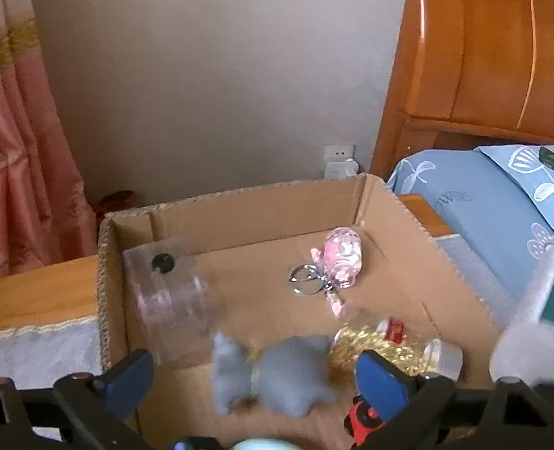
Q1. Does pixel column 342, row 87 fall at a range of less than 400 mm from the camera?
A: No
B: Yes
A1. A

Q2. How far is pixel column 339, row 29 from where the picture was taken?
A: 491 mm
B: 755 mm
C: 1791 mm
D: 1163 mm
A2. B

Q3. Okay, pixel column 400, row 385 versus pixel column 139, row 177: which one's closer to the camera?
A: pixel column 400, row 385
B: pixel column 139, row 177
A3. A

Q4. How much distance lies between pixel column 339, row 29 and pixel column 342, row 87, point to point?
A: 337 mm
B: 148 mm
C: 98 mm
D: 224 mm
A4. B

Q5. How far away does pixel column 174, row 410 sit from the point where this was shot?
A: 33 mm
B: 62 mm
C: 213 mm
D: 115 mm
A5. C

